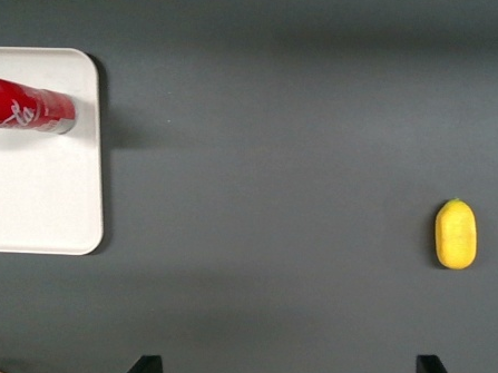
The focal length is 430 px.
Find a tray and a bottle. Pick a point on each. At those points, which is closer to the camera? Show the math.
Tray: at (25, 187), depth ≈ 57.2 cm
Bottle: at (0, 104), depth ≈ 43.9 cm
Compare the depths: 43.9 < 57.2
Closer: bottle
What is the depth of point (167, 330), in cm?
59.1
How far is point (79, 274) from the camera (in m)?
0.585
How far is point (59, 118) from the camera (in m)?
0.522
